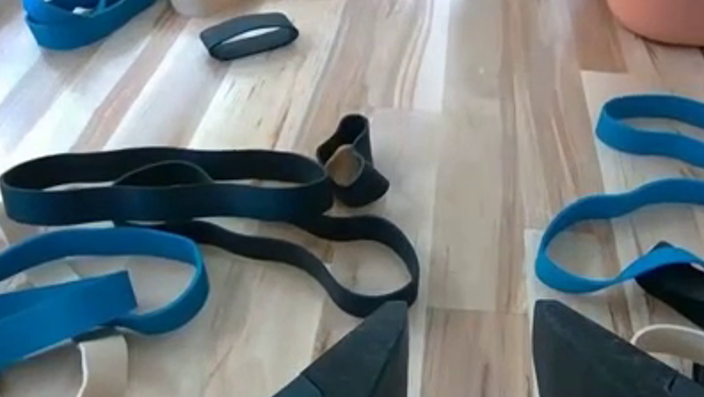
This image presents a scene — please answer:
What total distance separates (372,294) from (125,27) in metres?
0.282

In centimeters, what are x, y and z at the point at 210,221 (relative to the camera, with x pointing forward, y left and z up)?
(27.7, 6.4, -1.1)

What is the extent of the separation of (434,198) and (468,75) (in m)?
0.114

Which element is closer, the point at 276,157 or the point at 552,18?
the point at 276,157

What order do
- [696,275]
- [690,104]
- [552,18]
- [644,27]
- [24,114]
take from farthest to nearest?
[552,18] → [644,27] → [24,114] → [690,104] → [696,275]

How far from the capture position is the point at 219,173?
0.969ft

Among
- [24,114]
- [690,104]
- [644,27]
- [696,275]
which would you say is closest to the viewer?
[696,275]

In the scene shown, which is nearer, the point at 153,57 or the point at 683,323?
the point at 683,323

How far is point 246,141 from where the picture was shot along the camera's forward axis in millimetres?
325

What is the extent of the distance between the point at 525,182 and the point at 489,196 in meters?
0.023

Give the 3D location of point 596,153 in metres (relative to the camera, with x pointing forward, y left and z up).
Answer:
(0.306, -0.135, 0.025)

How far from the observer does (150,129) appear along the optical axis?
33.6 centimetres

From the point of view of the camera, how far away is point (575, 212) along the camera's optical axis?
0.862 ft

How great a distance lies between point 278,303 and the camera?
0.812 feet

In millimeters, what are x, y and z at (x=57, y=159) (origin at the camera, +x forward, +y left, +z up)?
(296, 140, 18)

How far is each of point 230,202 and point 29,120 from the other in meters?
0.156

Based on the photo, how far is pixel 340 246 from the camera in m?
0.267

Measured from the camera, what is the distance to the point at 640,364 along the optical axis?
7.2 centimetres

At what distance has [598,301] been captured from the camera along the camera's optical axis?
237mm

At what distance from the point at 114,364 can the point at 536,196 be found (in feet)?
0.657

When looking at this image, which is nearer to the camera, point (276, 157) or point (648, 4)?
point (276, 157)

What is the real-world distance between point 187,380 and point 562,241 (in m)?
0.173

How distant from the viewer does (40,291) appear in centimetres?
24.1
